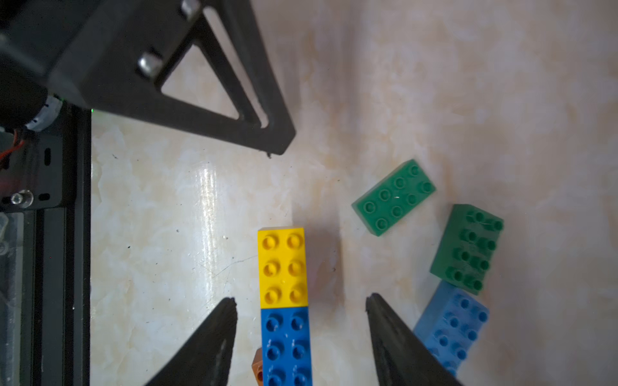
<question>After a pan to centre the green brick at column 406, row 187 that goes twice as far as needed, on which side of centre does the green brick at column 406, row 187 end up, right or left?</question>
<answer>left</answer>
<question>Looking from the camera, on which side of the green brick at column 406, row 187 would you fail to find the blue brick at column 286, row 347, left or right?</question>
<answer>right</answer>
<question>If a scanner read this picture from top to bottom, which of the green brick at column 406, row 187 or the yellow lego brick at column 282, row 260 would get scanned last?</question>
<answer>the yellow lego brick</answer>
